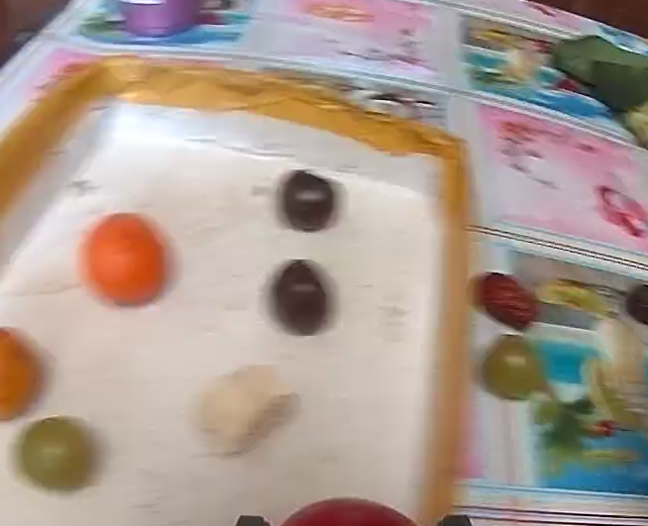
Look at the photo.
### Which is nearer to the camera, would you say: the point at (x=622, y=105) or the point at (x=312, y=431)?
The point at (x=312, y=431), I think.

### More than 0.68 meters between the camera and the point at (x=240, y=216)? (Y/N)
N.

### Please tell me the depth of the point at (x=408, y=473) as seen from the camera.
Somewhere near 0.196 meters.

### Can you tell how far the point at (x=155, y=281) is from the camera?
Close to 0.226 meters.

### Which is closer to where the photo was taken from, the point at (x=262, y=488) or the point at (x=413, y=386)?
The point at (x=262, y=488) is the nearer one.

